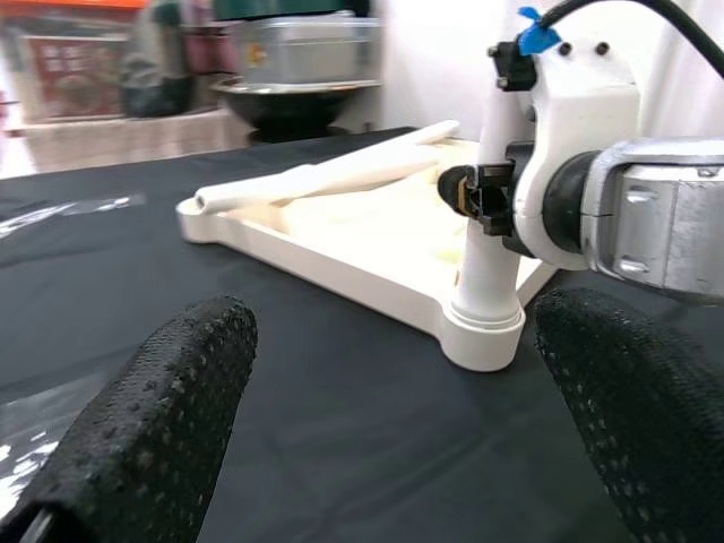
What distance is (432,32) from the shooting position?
2.989 feet

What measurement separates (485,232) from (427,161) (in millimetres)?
380

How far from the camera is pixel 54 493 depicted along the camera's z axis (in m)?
0.053

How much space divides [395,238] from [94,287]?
0.899 ft

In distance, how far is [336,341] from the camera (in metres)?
0.333

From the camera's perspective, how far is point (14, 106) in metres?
1.019

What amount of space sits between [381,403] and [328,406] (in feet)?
0.105

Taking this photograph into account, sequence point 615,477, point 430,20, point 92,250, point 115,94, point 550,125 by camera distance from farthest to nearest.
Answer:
point 115,94 → point 430,20 → point 92,250 → point 550,125 → point 615,477

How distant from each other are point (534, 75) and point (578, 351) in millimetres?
157

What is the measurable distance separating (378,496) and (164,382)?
0.185m

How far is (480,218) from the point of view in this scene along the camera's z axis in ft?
0.831

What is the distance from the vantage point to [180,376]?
0.222 ft

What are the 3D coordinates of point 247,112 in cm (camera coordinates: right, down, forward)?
(-26.5, -34.5, 101.1)

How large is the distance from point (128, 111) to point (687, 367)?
1271 mm

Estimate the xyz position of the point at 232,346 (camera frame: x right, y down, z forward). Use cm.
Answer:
(-2.5, 1.5, 8.6)

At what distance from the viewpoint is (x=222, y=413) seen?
80 millimetres

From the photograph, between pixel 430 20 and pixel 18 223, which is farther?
pixel 430 20

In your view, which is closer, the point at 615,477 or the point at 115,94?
the point at 615,477

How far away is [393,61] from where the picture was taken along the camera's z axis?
102.2 cm

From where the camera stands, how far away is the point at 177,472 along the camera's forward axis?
65mm

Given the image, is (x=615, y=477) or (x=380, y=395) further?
(x=380, y=395)

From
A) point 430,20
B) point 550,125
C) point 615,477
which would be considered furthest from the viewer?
point 430,20

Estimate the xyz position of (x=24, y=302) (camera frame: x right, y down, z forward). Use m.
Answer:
(-0.276, 0.027, 0.366)
